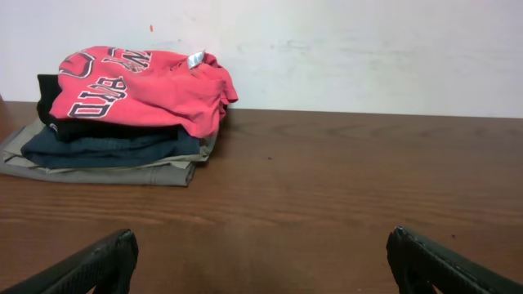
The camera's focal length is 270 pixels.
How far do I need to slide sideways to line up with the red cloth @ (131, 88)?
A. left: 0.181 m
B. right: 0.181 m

A

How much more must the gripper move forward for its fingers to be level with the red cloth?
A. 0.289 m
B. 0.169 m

A

